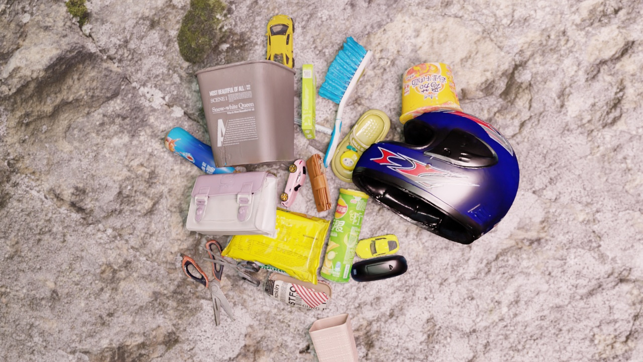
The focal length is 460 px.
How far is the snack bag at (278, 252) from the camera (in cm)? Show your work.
Opposite edges: (229, 241), (320, 263)
Physical size across the line of sight ~ 22.2 cm
Apparent size = sqrt((320 - 229)**2 + (263 - 241)**2) = 94 px
Distance = focal length * physical size / apparent size = 460 * 22.2 / 94 = 108.6 cm
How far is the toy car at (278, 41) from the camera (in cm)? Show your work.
Opposite edges: (280, 14), (280, 63)
Physical size across the line of sight ~ 12.2 cm
Apparent size = 63 - 14 = 49 px
Distance = focal length * physical size / apparent size = 460 * 12.2 / 49 = 114.5 cm
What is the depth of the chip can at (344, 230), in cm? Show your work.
Opposite edges: (354, 189), (332, 281)
Physical size across the line of sight ~ 22.1 cm
Apparent size = sqrt((354 - 332)**2 + (281 - 189)**2) = 95 px
Distance = focal length * physical size / apparent size = 460 * 22.1 / 95 = 107.0 cm
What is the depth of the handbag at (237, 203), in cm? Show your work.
Opposite edges: (189, 205), (276, 204)
Physical size across the line of sight ~ 20.2 cm
Apparent size = sqrt((276 - 189)**2 + (205 - 204)**2) = 87 px
Distance = focal length * physical size / apparent size = 460 * 20.2 / 87 = 106.8 cm
